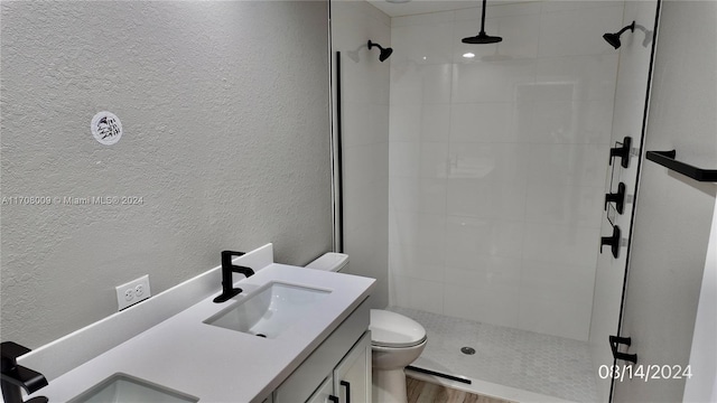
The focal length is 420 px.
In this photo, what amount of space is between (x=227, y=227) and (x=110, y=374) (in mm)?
676

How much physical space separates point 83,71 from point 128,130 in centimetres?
19

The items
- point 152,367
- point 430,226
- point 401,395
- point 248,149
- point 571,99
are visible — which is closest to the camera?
point 152,367

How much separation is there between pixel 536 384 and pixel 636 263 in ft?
4.18

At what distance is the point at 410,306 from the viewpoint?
345cm

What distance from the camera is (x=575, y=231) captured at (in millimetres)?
2824

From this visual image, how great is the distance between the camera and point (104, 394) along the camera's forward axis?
40.9 inches

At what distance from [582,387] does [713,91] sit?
2101 millimetres

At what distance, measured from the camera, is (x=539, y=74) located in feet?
9.04

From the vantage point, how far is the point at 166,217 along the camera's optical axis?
4.47ft

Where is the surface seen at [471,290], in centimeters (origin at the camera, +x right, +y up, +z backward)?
(87, -69, -322)

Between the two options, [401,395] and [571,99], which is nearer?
[401,395]

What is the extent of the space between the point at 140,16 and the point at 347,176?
60.6 inches

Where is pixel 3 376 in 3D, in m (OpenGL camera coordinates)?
(-0.71, -0.35, -0.83)

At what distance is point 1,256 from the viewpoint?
949mm

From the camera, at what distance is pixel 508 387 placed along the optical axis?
246 centimetres

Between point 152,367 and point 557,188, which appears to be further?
point 557,188

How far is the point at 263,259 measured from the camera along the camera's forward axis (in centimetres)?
183

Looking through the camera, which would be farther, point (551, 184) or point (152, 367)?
point (551, 184)

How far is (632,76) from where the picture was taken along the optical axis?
2018mm

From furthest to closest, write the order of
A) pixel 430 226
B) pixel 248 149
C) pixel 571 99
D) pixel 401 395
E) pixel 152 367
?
pixel 430 226 → pixel 571 99 → pixel 401 395 → pixel 248 149 → pixel 152 367

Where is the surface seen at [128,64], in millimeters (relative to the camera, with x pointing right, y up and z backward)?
(-660, 393, -1198)

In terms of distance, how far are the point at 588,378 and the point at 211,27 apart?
2.78 metres
